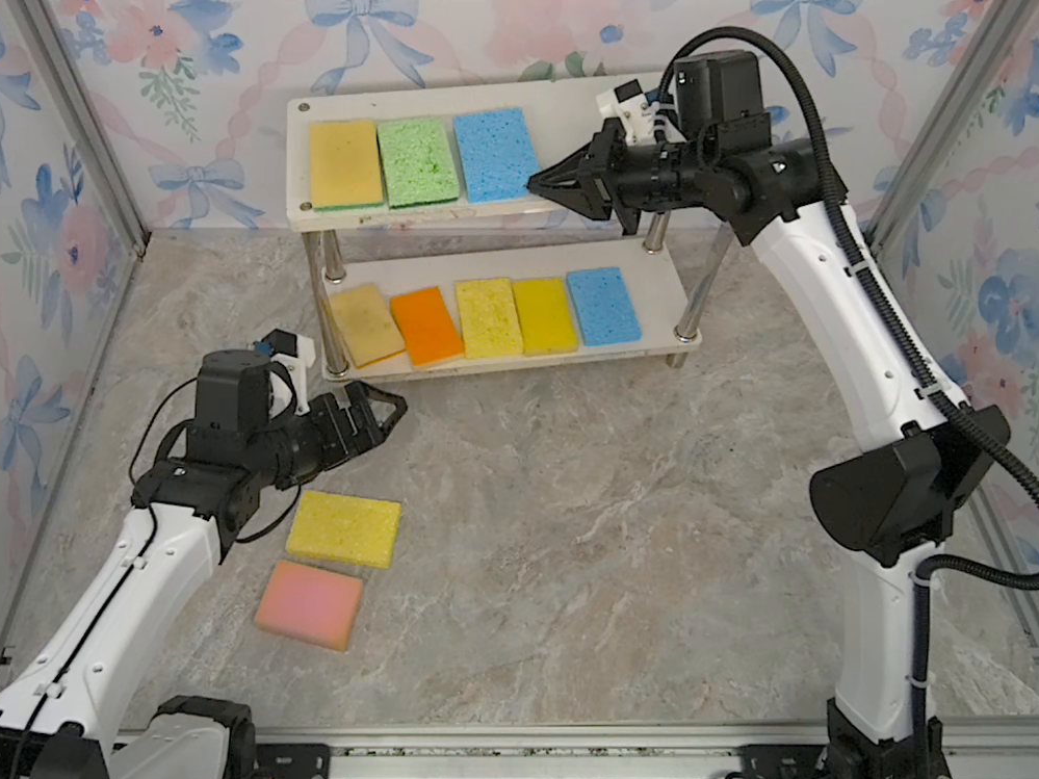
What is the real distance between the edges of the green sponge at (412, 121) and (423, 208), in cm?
11.3
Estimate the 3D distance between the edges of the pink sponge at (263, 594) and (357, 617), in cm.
11.2
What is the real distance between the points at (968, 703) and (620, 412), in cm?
47.5
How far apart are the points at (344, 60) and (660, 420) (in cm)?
63.7
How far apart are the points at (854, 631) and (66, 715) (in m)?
0.577
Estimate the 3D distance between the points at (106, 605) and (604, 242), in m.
0.907
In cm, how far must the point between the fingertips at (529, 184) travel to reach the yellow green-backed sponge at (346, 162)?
18.8
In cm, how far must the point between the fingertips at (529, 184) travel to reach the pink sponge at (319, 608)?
51.2
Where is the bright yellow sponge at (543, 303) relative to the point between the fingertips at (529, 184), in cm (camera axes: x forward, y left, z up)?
27.0, -4.1, -11.4
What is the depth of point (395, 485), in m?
0.965
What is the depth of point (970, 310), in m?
1.054
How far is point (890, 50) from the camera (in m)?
1.023
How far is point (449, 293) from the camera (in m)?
1.065
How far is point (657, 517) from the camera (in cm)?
93.6
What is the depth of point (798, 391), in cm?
106.0
